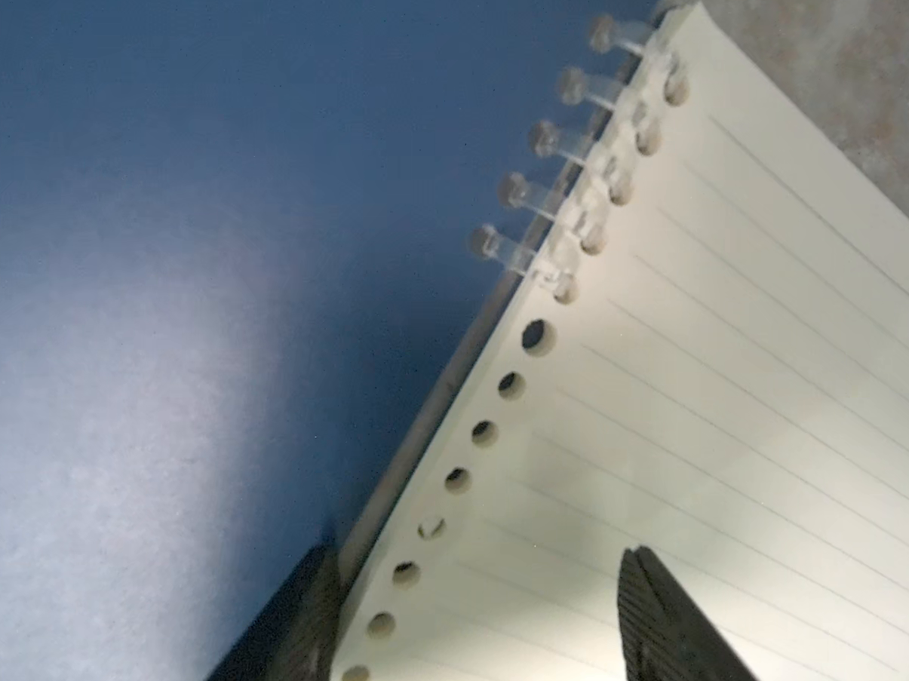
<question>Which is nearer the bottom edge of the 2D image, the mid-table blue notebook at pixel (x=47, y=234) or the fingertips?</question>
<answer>the fingertips</answer>
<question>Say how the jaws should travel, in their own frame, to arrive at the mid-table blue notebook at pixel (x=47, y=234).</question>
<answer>left 66 millimetres; up 60 millimetres; forward 11 millimetres</answer>
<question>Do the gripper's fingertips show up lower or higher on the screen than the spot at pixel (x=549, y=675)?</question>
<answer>higher</answer>
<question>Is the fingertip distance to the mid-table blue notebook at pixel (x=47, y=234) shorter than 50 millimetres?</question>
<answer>no</answer>
